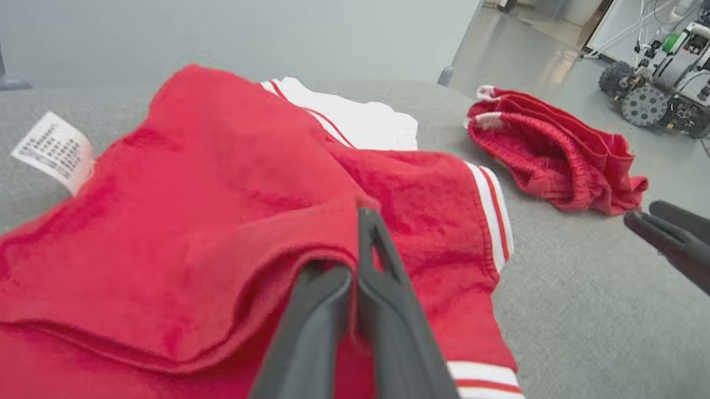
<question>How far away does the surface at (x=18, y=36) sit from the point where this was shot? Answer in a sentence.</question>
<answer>From where the picture was taken, the surface at (x=18, y=36) is about 0.460 m away.</answer>
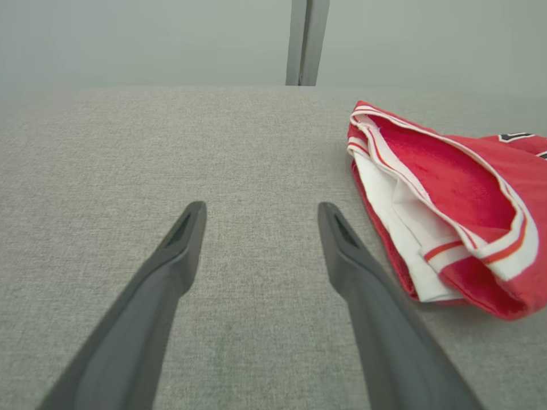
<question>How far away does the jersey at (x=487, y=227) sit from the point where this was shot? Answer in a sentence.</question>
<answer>From where the picture was taken, the jersey at (x=487, y=227) is about 0.171 m away.</answer>
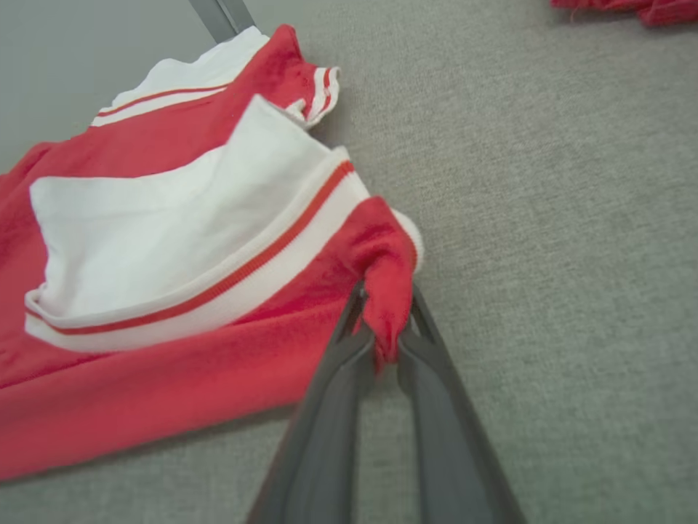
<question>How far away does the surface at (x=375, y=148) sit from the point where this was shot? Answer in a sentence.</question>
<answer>From where the picture was taken, the surface at (x=375, y=148) is about 0.158 m away.</answer>
